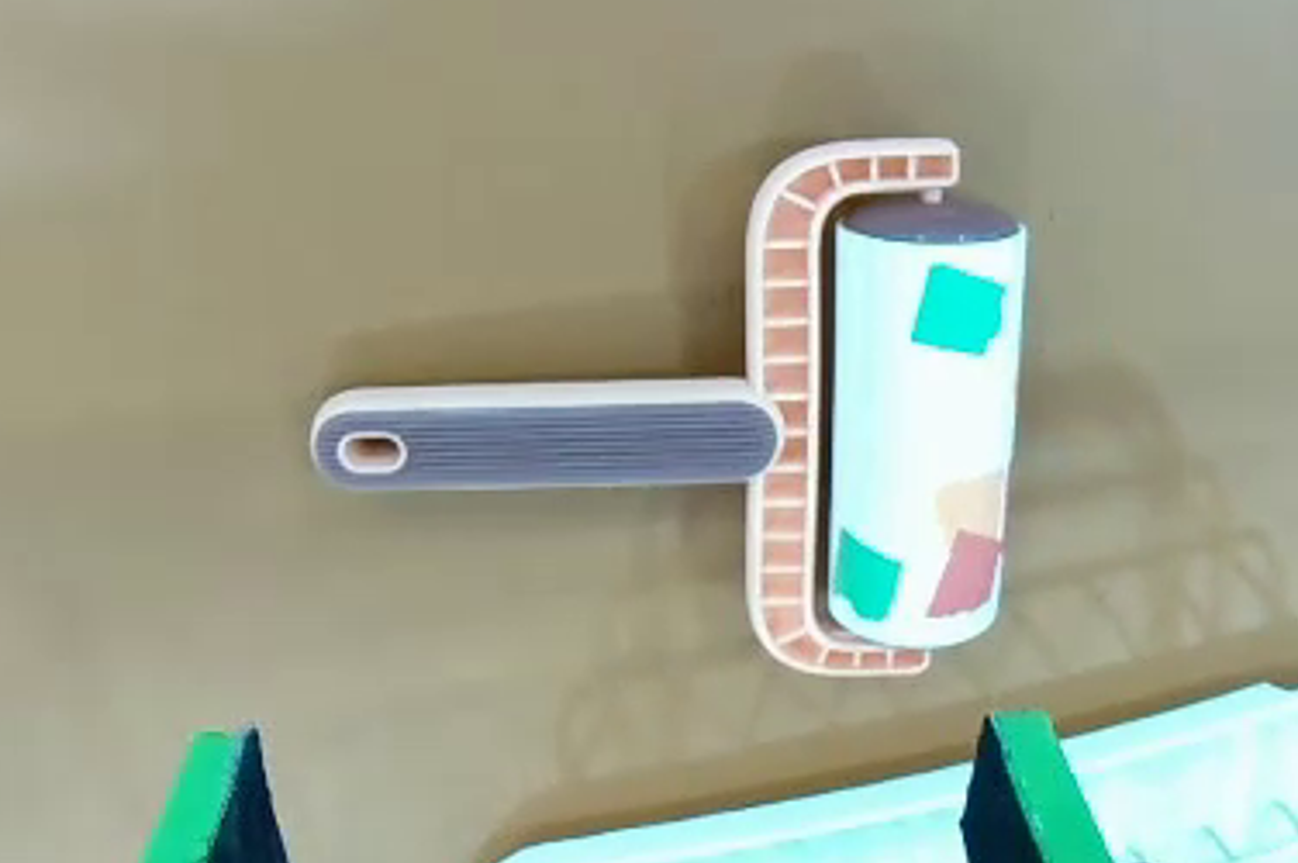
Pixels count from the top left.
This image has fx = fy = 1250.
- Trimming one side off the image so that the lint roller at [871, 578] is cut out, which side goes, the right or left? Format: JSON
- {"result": "right"}
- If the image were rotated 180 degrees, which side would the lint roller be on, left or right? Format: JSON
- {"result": "left"}
